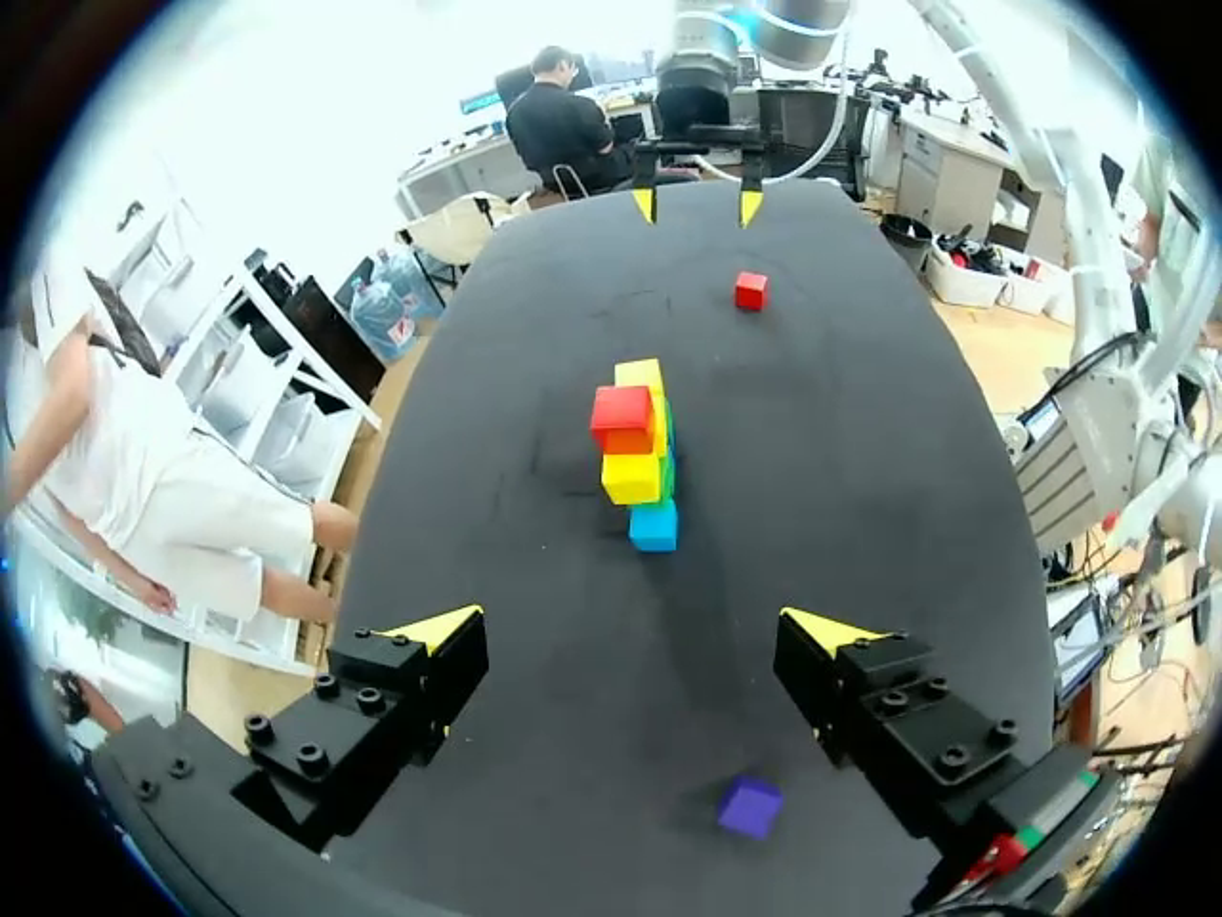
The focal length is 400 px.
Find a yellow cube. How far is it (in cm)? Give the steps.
Pixel: (631, 476)
Endpoints: (602, 480), (661, 480)
Span in pixels = 661 - 602 = 59 px
Actual span ≈ 3.4 cm
Depth = focal length * actual span / span in pixels = 400 * 3.4 / 59 = 23.1 cm
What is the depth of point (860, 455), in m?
0.299
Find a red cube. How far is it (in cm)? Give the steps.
Pixel: (621, 421)
Endpoints: (622, 386), (622, 453)
Span in pixels = 453 - 386 = 67 px
Actual span ≈ 3.8 cm
Depth = focal length * actual span / span in pixels = 400 * 3.8 / 67 = 22.7 cm
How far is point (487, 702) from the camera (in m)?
0.261
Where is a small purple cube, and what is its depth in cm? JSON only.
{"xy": [753, 801], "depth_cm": 17.1}
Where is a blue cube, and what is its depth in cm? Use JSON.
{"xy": [652, 520], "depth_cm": 27.8}
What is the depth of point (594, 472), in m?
0.346
